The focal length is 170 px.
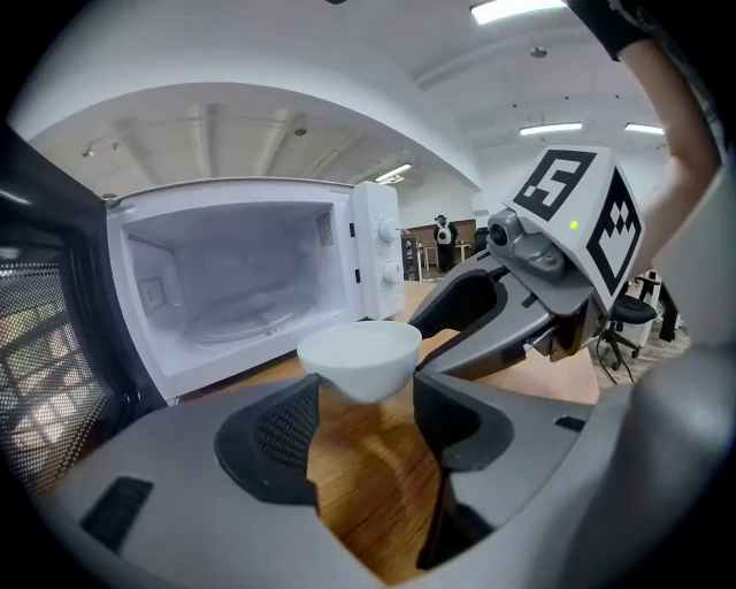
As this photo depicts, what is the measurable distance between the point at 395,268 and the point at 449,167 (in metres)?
3.154

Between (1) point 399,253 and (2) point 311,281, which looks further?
(2) point 311,281

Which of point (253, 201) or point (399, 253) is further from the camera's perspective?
point (399, 253)

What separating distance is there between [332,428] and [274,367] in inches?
5.44

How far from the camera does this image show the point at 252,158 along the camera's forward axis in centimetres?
271.0

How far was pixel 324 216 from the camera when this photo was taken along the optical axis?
0.908 ft

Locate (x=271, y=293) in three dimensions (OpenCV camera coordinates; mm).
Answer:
(-263, 1, 441)

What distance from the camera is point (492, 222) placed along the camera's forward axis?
0.112 m

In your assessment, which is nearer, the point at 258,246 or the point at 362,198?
the point at 362,198

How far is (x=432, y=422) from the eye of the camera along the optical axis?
0.236ft

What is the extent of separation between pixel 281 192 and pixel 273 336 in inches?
7.61

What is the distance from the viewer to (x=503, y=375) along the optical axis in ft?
0.526

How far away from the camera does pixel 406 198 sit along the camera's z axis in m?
4.804

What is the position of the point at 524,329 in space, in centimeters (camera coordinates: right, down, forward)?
(9.1, 2.1, 7.9)

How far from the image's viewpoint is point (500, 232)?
0.356 feet

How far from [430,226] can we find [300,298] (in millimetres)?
5041

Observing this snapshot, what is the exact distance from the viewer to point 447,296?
0.156 meters
